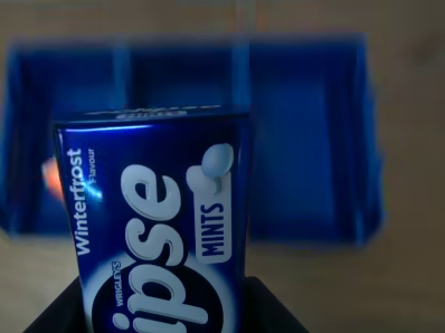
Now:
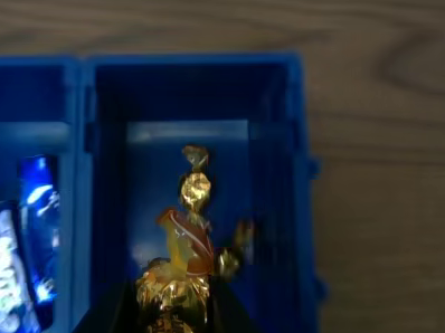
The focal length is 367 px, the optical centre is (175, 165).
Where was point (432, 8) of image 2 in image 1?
out of view
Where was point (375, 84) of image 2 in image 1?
[416, 47]
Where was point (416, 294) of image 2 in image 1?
out of view
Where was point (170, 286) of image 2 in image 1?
moved
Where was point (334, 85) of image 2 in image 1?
[386, 48]
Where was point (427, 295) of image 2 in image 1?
out of view
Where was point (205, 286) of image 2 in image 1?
on the gripper
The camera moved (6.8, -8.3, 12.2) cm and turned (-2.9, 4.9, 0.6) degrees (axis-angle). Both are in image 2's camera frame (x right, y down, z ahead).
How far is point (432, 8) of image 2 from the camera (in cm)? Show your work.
Same point in image 1: out of view, so can't triangulate
Depth ≈ 27.0 cm
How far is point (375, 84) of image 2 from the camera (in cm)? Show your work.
Same point in image 1: (416, 47)
Lens distortion: small
Without the rotation = (416, 47) rotated by (2.9, -4.9, -0.6) degrees = (376, 30)
Shift in y = 30 - 84 = -54 px
Pixels from centre = 30 - 165 = -135 px
Depth = (focal length × move down - pixels from centre × move ahead) / shift = (367 × (-8.3) - (-135) × 12.2) / (-54) = (-3046.1 - (-1647)) / (-54) = -1399.1 / (-54) = 25.9 cm
